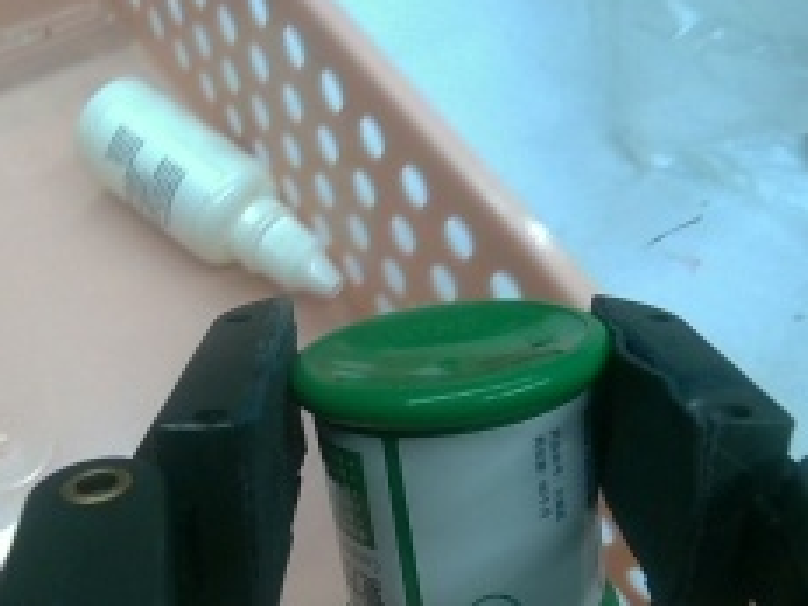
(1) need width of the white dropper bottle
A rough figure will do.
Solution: About 3 cm.
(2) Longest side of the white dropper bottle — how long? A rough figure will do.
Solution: About 8 cm.
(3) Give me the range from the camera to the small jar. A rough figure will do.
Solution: About 9 cm.
